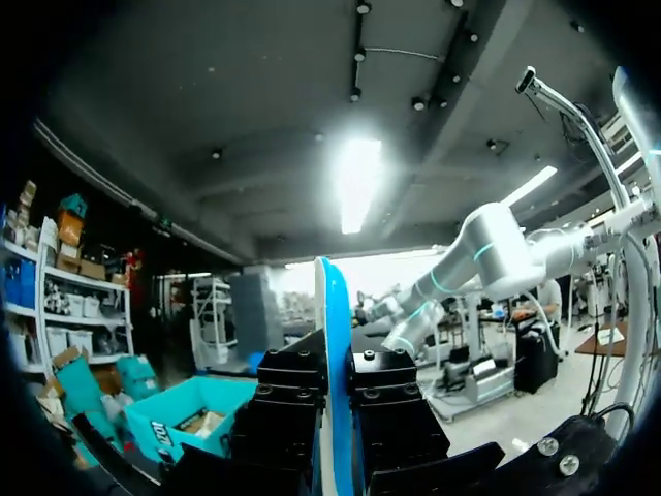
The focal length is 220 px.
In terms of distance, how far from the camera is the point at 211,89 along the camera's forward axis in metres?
1.529

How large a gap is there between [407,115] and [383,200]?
195.8 centimetres

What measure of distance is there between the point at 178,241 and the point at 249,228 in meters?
1.759

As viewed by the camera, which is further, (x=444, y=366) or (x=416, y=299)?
(x=444, y=366)

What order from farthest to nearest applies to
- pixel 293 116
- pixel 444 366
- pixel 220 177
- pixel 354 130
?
1. pixel 220 177
2. pixel 354 130
3. pixel 293 116
4. pixel 444 366

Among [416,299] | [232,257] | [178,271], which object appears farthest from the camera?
[232,257]

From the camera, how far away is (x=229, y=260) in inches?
210.02

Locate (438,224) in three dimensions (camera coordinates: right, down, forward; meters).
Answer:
(2.604, -0.775, 5.209)

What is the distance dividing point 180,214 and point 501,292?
4.142 m

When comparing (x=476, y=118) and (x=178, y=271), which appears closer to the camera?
(x=476, y=118)

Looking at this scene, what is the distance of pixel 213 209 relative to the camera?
3.849 m

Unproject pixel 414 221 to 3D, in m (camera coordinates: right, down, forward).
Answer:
(1.808, -0.778, 4.891)

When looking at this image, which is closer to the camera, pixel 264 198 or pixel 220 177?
pixel 220 177

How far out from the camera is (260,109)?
6.454ft

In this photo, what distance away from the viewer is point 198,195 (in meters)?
3.269

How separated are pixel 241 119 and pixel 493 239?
2761mm

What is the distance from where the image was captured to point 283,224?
15.756 feet

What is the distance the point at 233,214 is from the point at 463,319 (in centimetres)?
438.2

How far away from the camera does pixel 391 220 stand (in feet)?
14.736

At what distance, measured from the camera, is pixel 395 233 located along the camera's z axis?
5.352 m

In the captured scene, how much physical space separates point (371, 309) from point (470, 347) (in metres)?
1.142

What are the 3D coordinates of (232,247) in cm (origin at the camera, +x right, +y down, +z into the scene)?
(-240.3, -16.5, 459.0)

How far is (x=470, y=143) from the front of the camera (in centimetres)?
253.6
